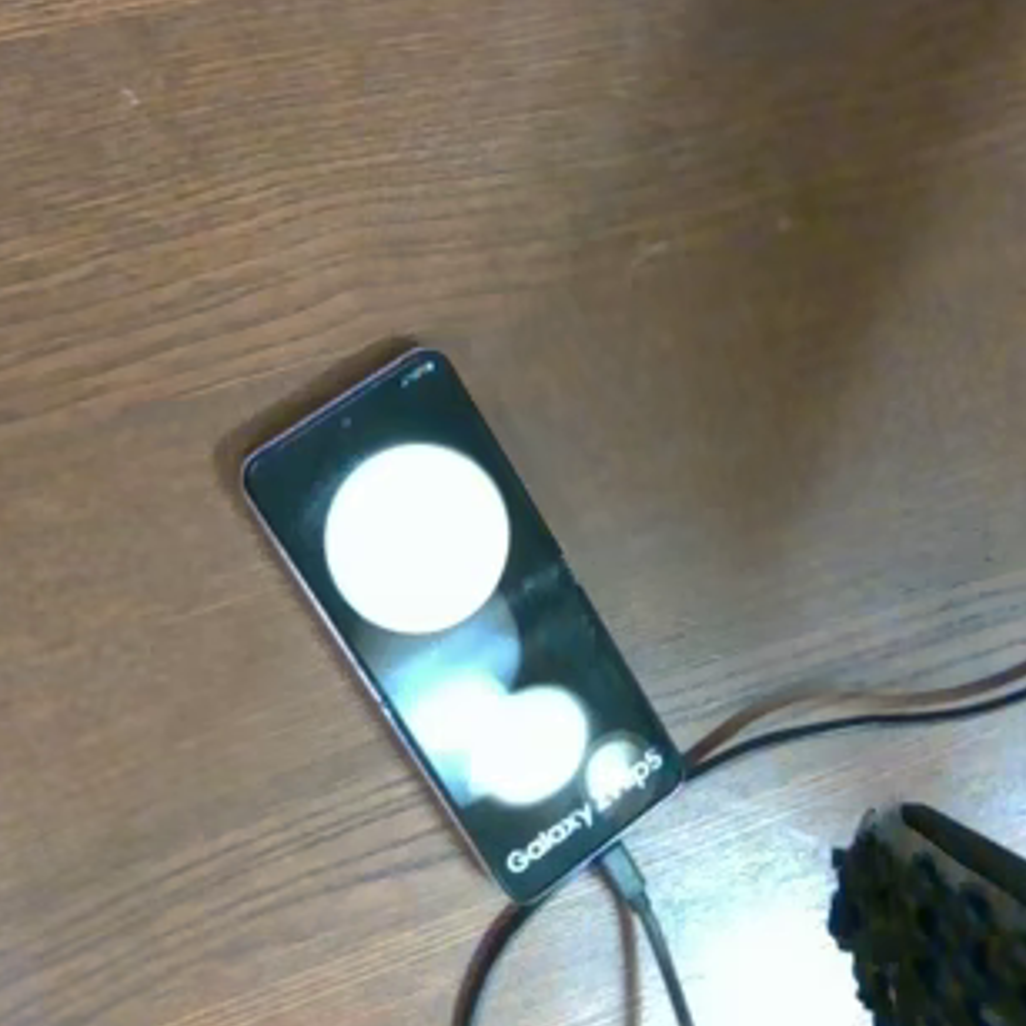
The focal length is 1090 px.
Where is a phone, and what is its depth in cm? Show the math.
Location: (389, 499)
Opposite edges: (331, 404), (610, 841)
Apparent span = sqrt((610 - 331)^2 + (841 - 404)^2) = 518 px
Actual span ≈ 16.3 cm
Depth = focal length * actual span / apparent span = 1090 * 16.3 / 518 = 34.3 cm
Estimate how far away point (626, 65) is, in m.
0.33
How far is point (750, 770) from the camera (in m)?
0.36
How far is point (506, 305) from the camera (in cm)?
32.9
